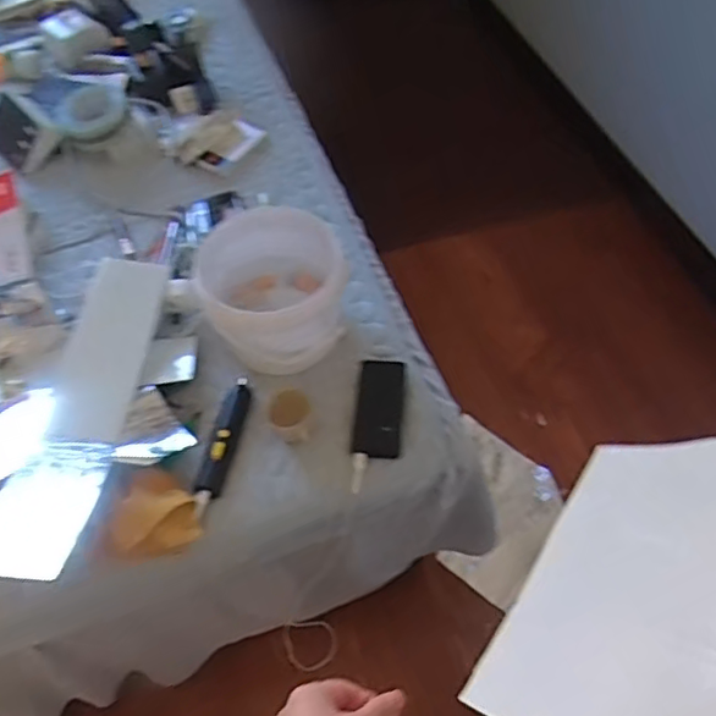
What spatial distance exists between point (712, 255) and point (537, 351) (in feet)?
1.693

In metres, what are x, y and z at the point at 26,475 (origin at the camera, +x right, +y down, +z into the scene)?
(-0.379, 0.135, 0.805)

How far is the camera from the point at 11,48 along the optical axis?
139.2 centimetres

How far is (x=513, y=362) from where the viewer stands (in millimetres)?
1525

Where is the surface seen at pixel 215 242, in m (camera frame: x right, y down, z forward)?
(-0.204, -0.166, 1.013)

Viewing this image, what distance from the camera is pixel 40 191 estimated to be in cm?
120.4

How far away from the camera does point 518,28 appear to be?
1.993 m

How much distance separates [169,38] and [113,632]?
1002 millimetres

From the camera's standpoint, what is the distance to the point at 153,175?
47.74 inches

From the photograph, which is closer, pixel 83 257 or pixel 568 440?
pixel 83 257

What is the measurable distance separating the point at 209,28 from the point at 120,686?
1271 mm

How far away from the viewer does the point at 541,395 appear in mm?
1488

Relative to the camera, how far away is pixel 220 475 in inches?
35.53

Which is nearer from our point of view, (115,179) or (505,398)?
(115,179)

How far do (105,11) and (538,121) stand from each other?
1121mm

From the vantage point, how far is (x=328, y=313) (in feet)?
3.208

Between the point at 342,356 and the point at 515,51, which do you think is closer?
the point at 342,356

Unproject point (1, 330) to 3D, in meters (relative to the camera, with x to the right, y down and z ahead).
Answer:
(-0.513, -0.039, 1.019)

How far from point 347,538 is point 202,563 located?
194 millimetres

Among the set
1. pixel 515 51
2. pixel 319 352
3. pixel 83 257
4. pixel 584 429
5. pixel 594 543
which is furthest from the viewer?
pixel 515 51

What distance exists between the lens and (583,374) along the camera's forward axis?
148.2cm

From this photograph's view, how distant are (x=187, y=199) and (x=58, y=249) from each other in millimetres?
226

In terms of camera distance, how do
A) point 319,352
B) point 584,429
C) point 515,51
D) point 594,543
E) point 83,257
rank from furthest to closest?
point 515,51, point 584,429, point 83,257, point 319,352, point 594,543
